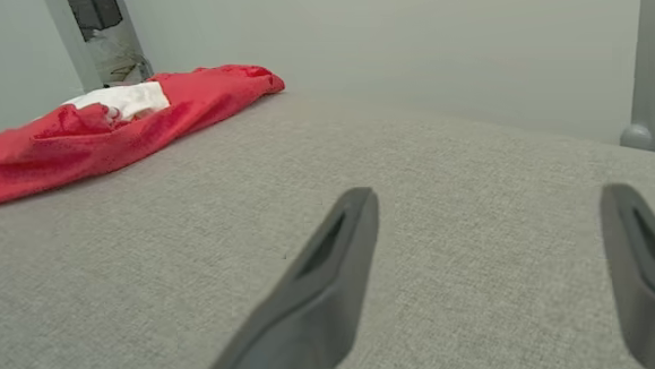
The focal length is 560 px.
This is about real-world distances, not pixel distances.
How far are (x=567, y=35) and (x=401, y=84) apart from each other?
0.893 ft

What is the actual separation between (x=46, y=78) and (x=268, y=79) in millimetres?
523

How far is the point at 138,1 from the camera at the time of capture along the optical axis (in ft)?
3.74

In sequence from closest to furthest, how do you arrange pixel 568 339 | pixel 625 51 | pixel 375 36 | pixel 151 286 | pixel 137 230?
pixel 568 339 < pixel 151 286 < pixel 137 230 < pixel 625 51 < pixel 375 36

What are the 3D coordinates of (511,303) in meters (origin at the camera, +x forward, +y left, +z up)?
(0.247, -0.083, -0.055)

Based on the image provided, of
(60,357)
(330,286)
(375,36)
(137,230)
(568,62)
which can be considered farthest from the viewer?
(375,36)

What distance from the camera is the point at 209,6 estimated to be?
1015 millimetres

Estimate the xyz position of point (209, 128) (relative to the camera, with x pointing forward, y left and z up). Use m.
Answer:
(0.498, 0.094, 0.047)

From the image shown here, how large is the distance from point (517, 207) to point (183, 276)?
0.18 m

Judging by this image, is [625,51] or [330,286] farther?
[625,51]

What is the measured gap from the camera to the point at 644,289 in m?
0.08

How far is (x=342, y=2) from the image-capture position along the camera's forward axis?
0.82 meters

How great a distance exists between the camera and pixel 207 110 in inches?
19.66

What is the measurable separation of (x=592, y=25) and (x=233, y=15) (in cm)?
61.1

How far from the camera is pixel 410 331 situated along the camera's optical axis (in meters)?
0.25

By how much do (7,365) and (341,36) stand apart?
65.7cm

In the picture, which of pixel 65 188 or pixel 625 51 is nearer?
pixel 65 188

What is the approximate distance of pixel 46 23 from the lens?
919 millimetres

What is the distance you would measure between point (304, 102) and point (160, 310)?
0.863ft

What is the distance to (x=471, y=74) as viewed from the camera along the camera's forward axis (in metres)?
0.74

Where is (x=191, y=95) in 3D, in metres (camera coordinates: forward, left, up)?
(0.523, 0.114, 0.078)

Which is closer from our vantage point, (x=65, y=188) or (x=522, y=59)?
(x=65, y=188)

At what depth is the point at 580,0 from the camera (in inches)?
23.26
